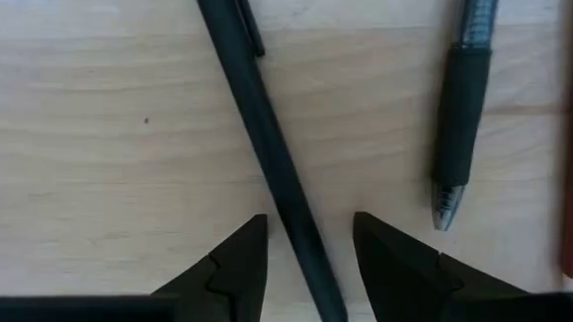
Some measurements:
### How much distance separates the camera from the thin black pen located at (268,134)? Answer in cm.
about 10.0 cm

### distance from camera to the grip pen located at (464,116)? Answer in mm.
about 95 mm

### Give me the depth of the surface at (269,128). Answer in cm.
about 9.9 cm

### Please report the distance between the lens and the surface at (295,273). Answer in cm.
about 11.7 cm

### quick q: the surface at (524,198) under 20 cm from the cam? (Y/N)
Y

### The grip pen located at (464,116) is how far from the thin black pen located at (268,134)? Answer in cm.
about 5.9 cm

